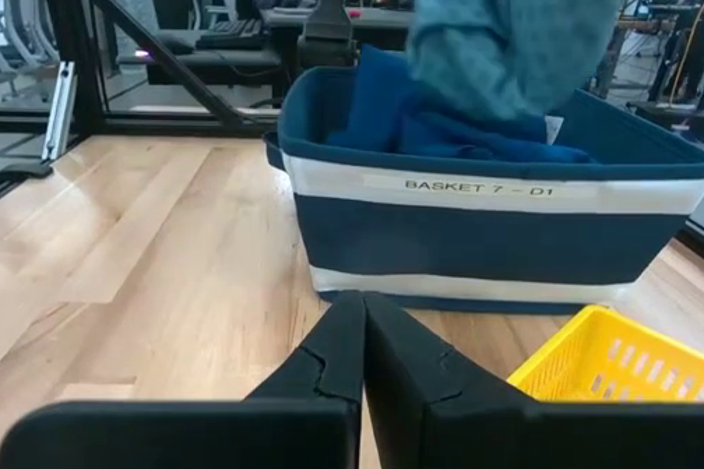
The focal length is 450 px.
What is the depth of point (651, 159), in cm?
33.1
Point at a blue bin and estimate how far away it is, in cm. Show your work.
Location: (463, 235)
Opposite edges: (291, 179), (684, 219)
Apparent span = sqrt((684 - 291)**2 + (219 - 179)**2) = 395 px
Actual span ~ 24.7 cm
Depth = focal length * actual span / apparent span = 450 * 24.7 / 395 = 28.1 cm
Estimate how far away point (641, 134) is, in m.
0.351
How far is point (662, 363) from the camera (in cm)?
24.9
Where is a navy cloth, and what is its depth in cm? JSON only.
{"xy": [414, 131], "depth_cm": 35.9}
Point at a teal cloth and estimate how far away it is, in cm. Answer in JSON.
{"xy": [485, 45], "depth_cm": 33.0}
